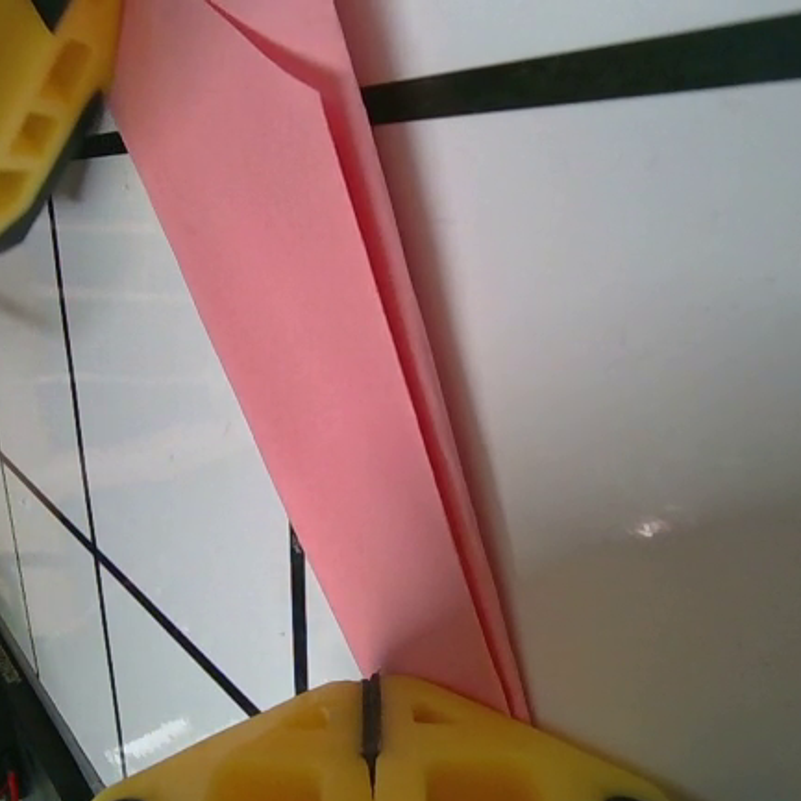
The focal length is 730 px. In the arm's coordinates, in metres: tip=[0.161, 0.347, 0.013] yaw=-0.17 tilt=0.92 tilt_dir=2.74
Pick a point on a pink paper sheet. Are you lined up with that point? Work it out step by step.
Pink paper sheet: at (237, 106)
Going straight down, the gripper lands at: (408, 704)
Error right in the image ≈ -0.023 m
Error up in the image ≈ 0.075 m
Image right, in the arm's axes = (cos(yaw), sin(yaw)) = (cos(-0.17), sin(-0.17)) = (0.986, -0.169)
Image up, in the arm's axes = (-sin(yaw), cos(yaw)) = (0.169, 0.986)
Move = error right × image right + error up × image up = -0.023 × (0.986, -0.169) + 0.075 × (0.169, 0.986) = (-0.010, 0.078) m
New position = tip + move = (0.161, 0.347) + (-0.010, 0.078) = (0.151, 0.425) m
Length of the move = √((-0.010)² + 0.078²) = 0.079 m
Lined up (within 0.02 m)? 0.079 ≥ 0.02, so no
